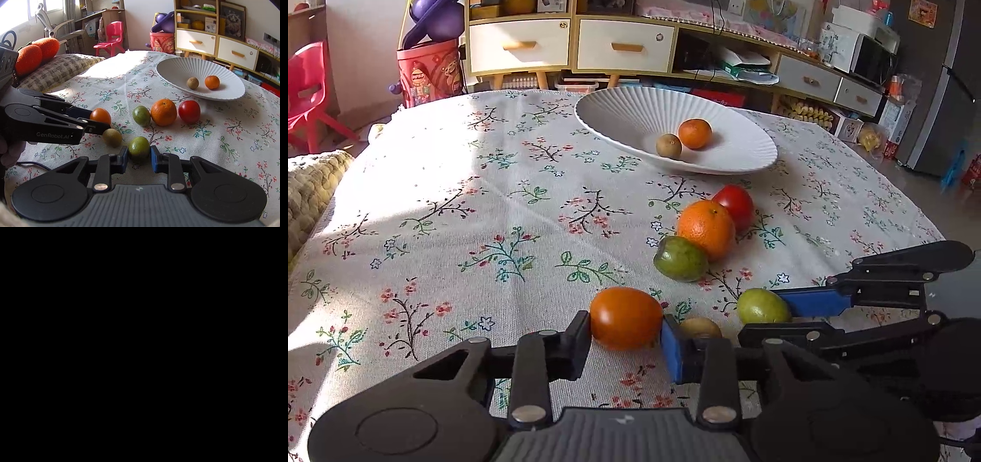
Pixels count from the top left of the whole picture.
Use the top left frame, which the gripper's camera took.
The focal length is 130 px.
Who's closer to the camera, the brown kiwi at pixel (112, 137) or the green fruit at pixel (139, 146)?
The green fruit is in front.
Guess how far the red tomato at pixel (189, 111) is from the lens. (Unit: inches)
Around 7.3 in.
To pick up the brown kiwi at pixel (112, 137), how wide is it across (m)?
About 0.024 m.
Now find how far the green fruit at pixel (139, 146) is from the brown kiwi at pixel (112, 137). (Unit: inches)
They're about 2.0 in apart.
